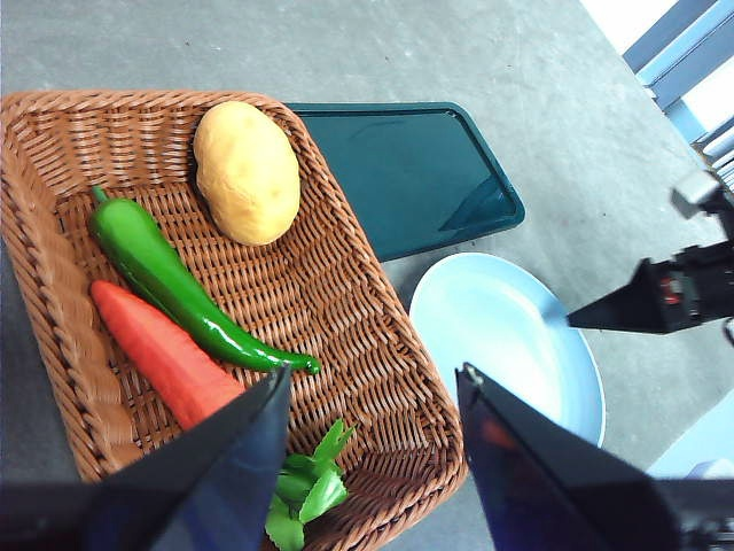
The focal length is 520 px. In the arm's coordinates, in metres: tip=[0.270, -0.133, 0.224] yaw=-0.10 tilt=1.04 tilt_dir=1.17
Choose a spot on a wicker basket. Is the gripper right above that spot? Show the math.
Wicker basket: at (379, 344)
Spot straight below the gripper: (197, 538)
Offset right in the image ~ 0.086 m
Offset up in the image ~ 0.113 m
Image right, in the arm's axes = (cos(yaw), sin(yaw)) = (cos(-0.10), sin(-0.10)) = (0.995, -0.100)
Image up, in the arm's axes = (-sin(yaw), cos(yaw)) = (0.100, 0.995)
Move = offset right * image right + offset up * image up = 0.086 * (0.995, -0.100) + 0.113 * (0.100, 0.995) = (0.097, 0.104) m
Goal = tip + move = (0.270, -0.133) + (0.097, 0.104) = (0.367, -0.029) m
Length of the move = sqrt(0.097**2 + 0.104**2) = 0.142 m
Lined up (within 0.02 m)? 0.142 >= 0.02, so no
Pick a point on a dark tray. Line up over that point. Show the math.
Dark tray: at (407, 171)
Spot straight below the gripper: (197, 538)
Offset right in the image ~ 0.134 m
Offset up in the image ~ 0.327 m
Image right, in the arm's axes = (cos(yaw), sin(yaw)) = (cos(-0.10), sin(-0.10)) = (0.995, -0.100)
Image up, in the arm's axes = (-sin(yaw), cos(yaw)) = (0.100, 0.995)
Move = offset right * image right + offset up * image up = 0.134 * (0.995, -0.100) + 0.327 * (0.100, 0.995) = (0.166, 0.312) m
Goal = tip + move = (0.270, -0.133) + (0.166, 0.312) = (0.436, 0.179) m
Length of the move = sqrt(0.166**2 + 0.312**2) = 0.353 m
Lined up before the move (within 0.02 m)? 0.353 >= 0.02, so no
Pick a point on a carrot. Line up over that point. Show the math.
Carrot: at (159, 349)
Spot straight below the gripper: (197, 538)
Offset right in the image ~ -0.043 m
Offset up in the image ~ 0.082 m
Image right, in the arm's axes = (cos(yaw), sin(yaw)) = (cos(-0.10), sin(-0.10)) = (0.995, -0.100)
Image up, in the arm's axes = (-sin(yaw), cos(yaw)) = (0.100, 0.995)
Move = offset right * image right + offset up * image up = -0.043 * (0.995, -0.100) + 0.082 * (0.100, 0.995) = (-0.035, 0.086) m
Goal = tip + move = (0.270, -0.133) + (-0.035, 0.086) = (0.235, -0.047) m
Length of the move = sqrt((-0.035)**2 + 0.086**2) = 0.093 m
Lined up before the move (within 0.02 m)? 0.093 >= 0.02, so no
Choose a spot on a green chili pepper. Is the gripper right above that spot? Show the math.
Green chili pepper: at (172, 287)
Spot straight below the gripper: (197, 538)
Offset right in the image ~ -0.046 m
Offset up in the image ~ 0.119 m
Image right, in the arm's axes = (cos(yaw), sin(yaw)) = (cos(-0.10), sin(-0.10)) = (0.995, -0.100)
Image up, in the arm's axes = (-sin(yaw), cos(yaw)) = (0.100, 0.995)
Move = offset right * image right + offset up * image up = -0.046 * (0.995, -0.100) + 0.119 * (0.100, 0.995) = (-0.034, 0.123) m
Goal = tip + move = (0.270, -0.133) + (-0.034, 0.123) = (0.236, -0.010) m
Length of the move = sqrt((-0.034)**2 + 0.123**2) = 0.128 m
Lined up (within 0.02 m)? 0.128 >= 0.02, so no
